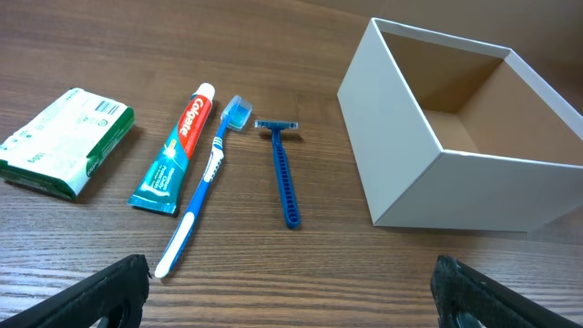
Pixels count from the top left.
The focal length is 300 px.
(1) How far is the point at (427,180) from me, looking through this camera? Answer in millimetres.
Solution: In this image, the depth of the point at (427,180) is roughly 214mm.
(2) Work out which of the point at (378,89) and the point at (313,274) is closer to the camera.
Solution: Of the point at (378,89) and the point at (313,274), the lower depth value goes to the point at (313,274).
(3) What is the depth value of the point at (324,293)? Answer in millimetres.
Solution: The point at (324,293) appears at a camera distance of 216mm.
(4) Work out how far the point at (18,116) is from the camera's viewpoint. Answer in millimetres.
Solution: The range from the camera to the point at (18,116) is 248mm.
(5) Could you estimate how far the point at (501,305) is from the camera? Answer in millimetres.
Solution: The depth at the point at (501,305) is 64mm.
